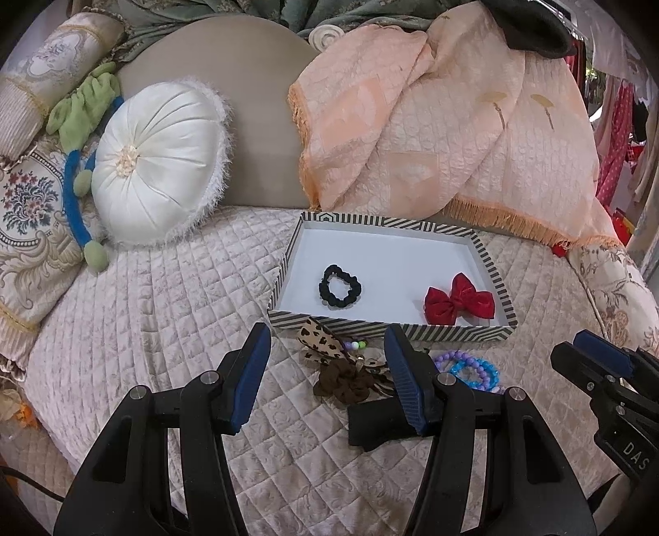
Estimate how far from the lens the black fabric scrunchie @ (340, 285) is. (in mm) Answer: 364
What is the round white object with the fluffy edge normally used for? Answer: Resting against, or decorating a seat
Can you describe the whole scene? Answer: A shallow tray with striped sides sits on a cream quilted cover, holding a black scrunchie-like band and a red bow. More hair accessories and some beaded bracelets lie in front of it, near black gripper jaws with blue pads. Behind are cushions, a round white pillow, a green and blue soft toy and a peach fringed cover.
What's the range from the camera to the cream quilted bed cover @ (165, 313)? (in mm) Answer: 325
